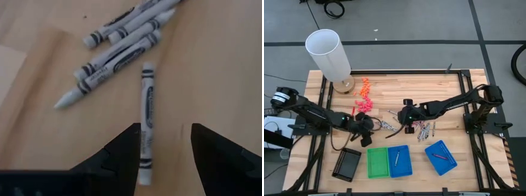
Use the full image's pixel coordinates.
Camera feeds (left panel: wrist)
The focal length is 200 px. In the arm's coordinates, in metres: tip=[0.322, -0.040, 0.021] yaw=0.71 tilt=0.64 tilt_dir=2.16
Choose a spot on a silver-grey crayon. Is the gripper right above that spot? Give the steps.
Silver-grey crayon: at (147, 121)
Going straight down, the gripper lands at: (161, 137)
Offset right in the picture: about -0.010 m
Offset up in the picture: about 0.011 m
Picture right, in the arm's axes = (cos(yaw), sin(yaw)) = (cos(0.71), sin(0.71)) = (0.758, 0.652)
Picture up, in the arm's axes = (-sin(yaw), cos(yaw)) = (-0.652, 0.758)
Move = offset right * picture right + offset up * picture up = -0.010 * (0.758, 0.652) + 0.011 * (-0.652, 0.758) = (-0.015, 0.002) m
Target = tip + move = (0.322, -0.040) + (-0.015, 0.002) = (0.307, -0.038) m
Distance to move = sqrt((-0.015)^2 + 0.002^2) = 0.015 m
Lined up (within 0.02 m)? 0.015 < 0.02, so yes
